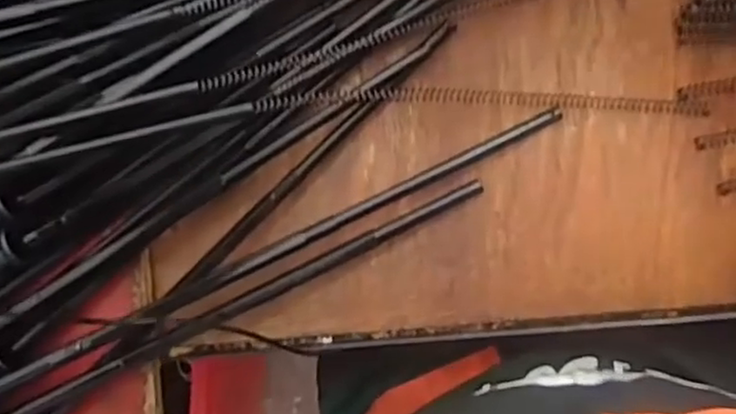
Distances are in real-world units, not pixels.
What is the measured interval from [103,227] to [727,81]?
39.1 centimetres

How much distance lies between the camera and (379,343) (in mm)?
463

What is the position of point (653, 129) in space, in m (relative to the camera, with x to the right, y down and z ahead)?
(0.171, -0.047, 0.415)

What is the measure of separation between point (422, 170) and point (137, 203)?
7.21 inches

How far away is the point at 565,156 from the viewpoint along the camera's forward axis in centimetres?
42.7

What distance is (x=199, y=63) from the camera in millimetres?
417

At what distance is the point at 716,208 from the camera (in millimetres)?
415

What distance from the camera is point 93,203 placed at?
439 millimetres

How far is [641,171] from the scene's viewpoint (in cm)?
41.9

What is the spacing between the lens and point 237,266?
446mm

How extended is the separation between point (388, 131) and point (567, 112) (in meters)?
0.111

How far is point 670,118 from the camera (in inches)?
16.25

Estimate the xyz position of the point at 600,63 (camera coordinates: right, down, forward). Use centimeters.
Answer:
(14.0, -8.7, 41.9)

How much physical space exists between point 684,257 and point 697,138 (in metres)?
0.071

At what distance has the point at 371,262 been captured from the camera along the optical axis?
0.452m

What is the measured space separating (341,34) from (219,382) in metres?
0.471

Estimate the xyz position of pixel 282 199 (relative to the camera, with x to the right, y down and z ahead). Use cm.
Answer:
(-5.5, -0.5, 45.0)

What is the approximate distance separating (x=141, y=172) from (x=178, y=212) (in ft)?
0.115
